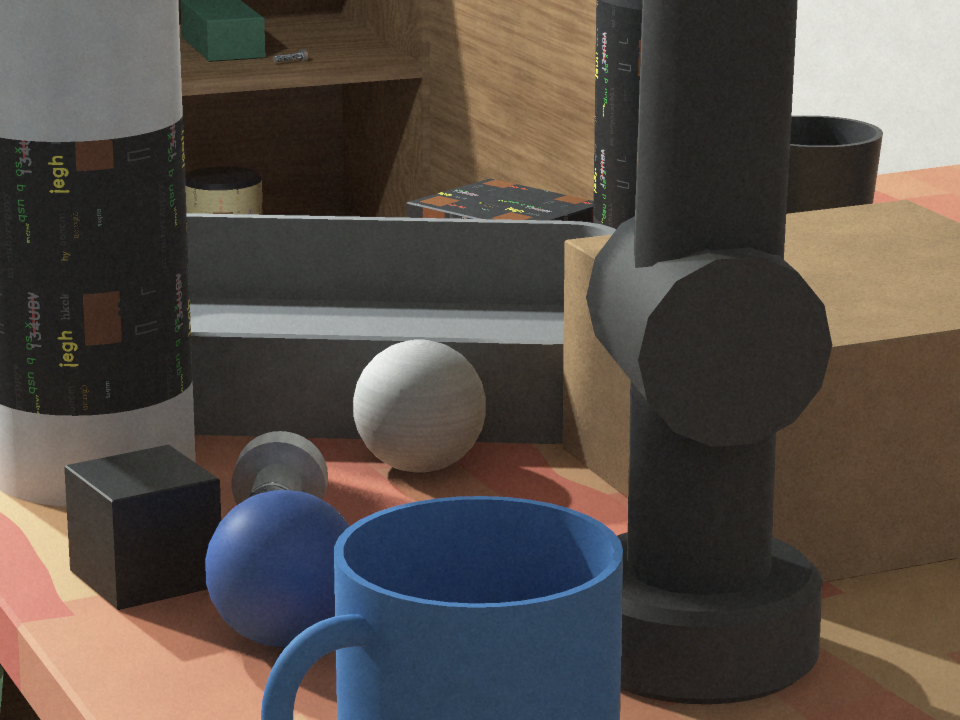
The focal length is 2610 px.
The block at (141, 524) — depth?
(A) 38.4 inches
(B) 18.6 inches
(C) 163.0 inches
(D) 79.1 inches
A
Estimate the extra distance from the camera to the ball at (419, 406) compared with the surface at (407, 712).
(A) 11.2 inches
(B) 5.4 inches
A
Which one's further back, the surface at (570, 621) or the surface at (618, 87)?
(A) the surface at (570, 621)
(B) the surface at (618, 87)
B
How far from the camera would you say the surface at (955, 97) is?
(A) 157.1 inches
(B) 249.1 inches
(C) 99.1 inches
A
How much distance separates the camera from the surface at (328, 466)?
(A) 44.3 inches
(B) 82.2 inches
A
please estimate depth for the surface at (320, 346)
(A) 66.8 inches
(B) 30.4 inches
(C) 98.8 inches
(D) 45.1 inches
D
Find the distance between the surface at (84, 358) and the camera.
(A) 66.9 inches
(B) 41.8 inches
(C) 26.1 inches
B
